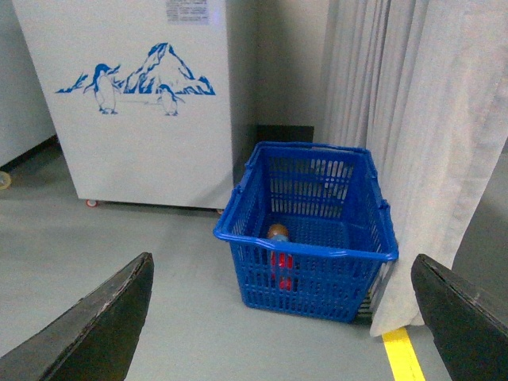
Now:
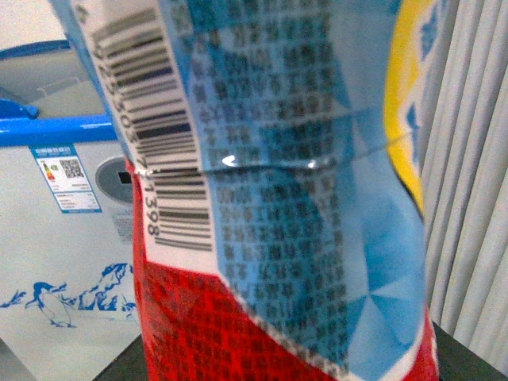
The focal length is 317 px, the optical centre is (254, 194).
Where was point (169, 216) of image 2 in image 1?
out of view
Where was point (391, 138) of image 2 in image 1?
out of view
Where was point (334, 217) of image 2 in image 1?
out of view
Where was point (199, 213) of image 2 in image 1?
out of view
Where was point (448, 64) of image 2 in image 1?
out of view
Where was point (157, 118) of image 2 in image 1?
out of view
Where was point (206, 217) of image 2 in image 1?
out of view
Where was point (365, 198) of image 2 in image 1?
out of view
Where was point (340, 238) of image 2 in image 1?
out of view
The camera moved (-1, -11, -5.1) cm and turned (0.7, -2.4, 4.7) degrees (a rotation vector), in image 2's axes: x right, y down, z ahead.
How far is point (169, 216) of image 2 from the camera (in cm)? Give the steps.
Match in image 1: out of view, so can't triangulate
Depth ≈ 6.4 cm
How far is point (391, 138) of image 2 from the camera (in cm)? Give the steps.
Match in image 1: out of view, so can't triangulate
Depth ≈ 6.6 cm
